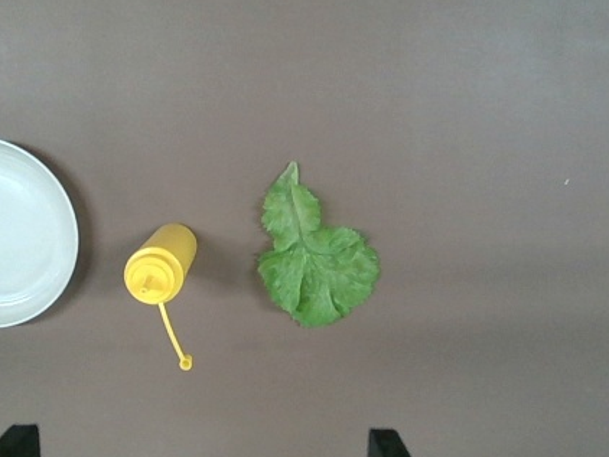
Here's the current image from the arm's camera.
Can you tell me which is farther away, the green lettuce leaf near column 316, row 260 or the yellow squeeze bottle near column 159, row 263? The green lettuce leaf
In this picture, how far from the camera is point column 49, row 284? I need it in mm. 554 mm
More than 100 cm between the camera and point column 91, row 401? No
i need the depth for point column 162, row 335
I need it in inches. 23.3 in
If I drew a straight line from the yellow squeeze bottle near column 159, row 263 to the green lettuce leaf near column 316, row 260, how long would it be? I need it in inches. 7.7 in
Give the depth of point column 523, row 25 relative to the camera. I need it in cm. 57.1 cm
